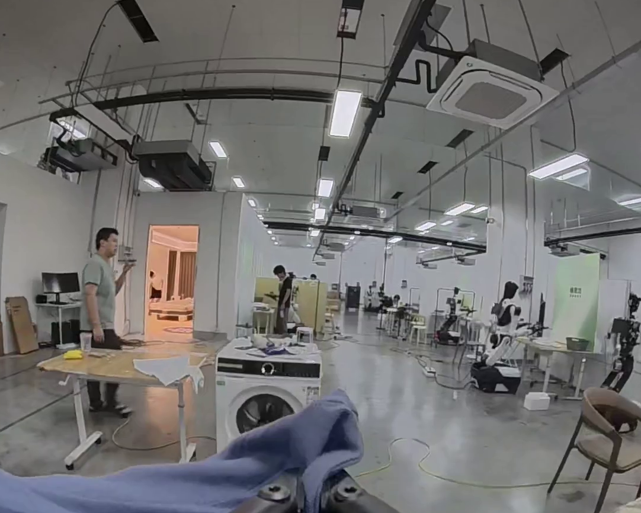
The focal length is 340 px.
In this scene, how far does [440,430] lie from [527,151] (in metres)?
6.536

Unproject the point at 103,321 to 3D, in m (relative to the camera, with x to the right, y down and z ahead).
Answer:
(-1.915, 0.487, 2.533)

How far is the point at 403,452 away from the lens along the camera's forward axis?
7.534 ft

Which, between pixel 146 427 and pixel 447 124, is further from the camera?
pixel 447 124

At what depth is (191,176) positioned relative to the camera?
6.057 m

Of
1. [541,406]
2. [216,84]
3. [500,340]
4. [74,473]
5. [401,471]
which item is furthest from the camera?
[216,84]

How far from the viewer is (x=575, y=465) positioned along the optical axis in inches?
73.66

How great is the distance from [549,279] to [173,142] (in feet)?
25.516

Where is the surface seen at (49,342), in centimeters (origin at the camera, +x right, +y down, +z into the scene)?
(-484.2, 125.4, 459.4)

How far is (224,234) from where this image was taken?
6763 mm

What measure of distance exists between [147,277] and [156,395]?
3.950 meters

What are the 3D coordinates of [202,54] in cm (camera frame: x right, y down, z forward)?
(-207.3, -375.4, 527.5)

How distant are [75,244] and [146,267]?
1.601 meters

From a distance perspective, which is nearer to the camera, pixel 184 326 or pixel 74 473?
pixel 74 473

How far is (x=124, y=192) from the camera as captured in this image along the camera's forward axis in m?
6.137

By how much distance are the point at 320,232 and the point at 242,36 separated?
465.8cm

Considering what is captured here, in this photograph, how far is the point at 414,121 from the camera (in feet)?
23.850

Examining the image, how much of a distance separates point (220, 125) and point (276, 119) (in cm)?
143.1

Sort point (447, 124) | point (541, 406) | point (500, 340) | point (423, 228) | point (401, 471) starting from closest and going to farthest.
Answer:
point (401, 471)
point (541, 406)
point (500, 340)
point (447, 124)
point (423, 228)

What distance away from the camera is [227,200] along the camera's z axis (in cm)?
684.9

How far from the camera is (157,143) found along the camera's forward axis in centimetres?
524.7

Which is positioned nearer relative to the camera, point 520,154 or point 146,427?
point 146,427

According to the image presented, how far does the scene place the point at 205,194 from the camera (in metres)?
6.789
